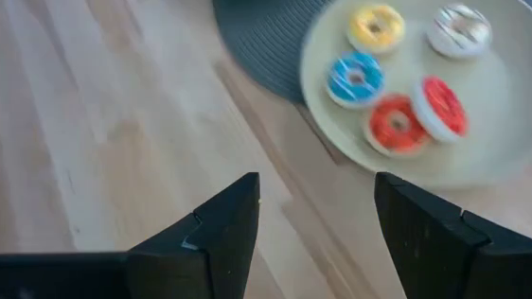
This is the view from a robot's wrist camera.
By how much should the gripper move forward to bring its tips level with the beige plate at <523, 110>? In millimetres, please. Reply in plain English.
The approach-axis offset between the TCP and the beige plate at <523, 110> is 135 millimeters.
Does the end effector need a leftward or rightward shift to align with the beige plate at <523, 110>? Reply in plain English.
The lateral correction needed for the beige plate at <523, 110> is to the right.
